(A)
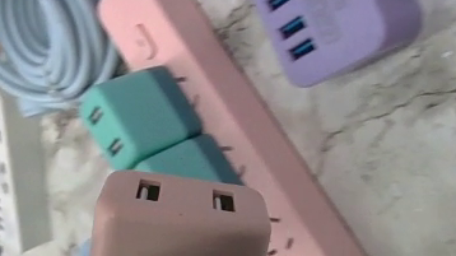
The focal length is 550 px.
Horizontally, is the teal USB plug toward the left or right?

left

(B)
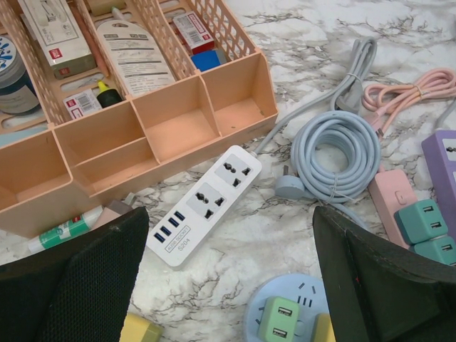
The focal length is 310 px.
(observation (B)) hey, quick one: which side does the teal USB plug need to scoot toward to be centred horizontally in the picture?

left

